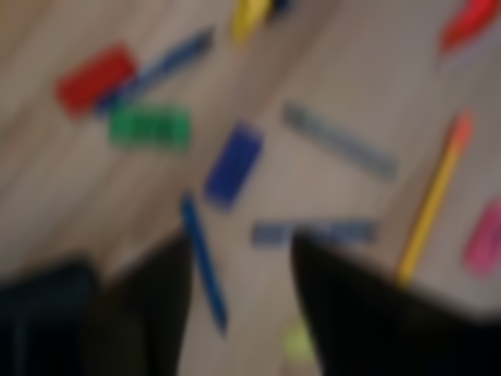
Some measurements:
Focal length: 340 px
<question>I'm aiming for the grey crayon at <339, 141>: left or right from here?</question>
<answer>right</answer>
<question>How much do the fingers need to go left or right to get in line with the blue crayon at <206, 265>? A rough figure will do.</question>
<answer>17 mm left</answer>
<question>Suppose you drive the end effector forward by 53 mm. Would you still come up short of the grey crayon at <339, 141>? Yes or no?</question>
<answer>yes</answer>
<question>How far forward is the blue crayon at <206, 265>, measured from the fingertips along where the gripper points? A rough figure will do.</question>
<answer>88 mm</answer>
